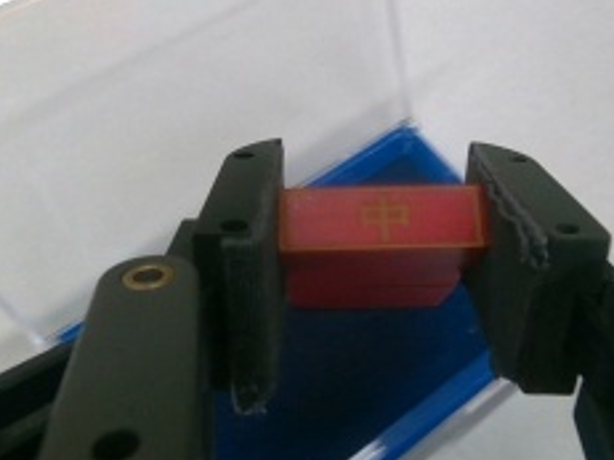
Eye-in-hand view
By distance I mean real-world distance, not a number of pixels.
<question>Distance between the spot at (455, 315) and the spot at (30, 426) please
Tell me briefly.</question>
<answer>~12.3 cm</answer>
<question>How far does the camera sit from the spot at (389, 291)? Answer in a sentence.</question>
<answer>It's 11.5 cm away.</answer>
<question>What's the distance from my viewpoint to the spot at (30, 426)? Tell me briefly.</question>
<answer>Looks like 6.9 cm.</answer>
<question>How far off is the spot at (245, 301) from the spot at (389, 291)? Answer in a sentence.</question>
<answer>It's about 4.1 cm.</answer>
